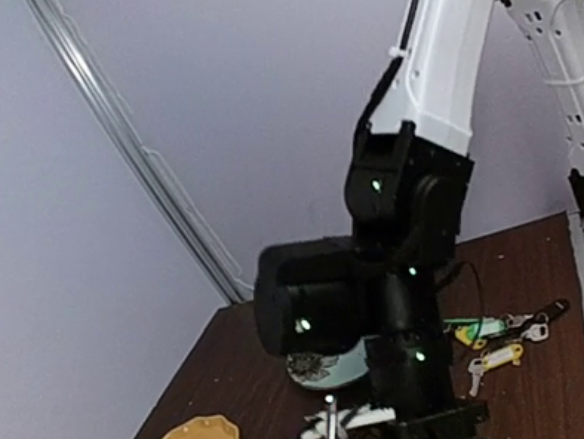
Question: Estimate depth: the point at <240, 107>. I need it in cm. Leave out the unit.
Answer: 82.8

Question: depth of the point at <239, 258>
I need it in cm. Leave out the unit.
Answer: 102.6

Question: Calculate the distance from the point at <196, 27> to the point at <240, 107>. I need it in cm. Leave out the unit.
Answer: 15.6

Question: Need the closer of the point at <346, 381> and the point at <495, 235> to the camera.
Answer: point at <346, 381>

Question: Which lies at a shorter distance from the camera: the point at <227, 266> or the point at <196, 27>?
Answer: point at <196, 27>

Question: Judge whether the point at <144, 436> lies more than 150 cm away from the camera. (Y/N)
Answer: N

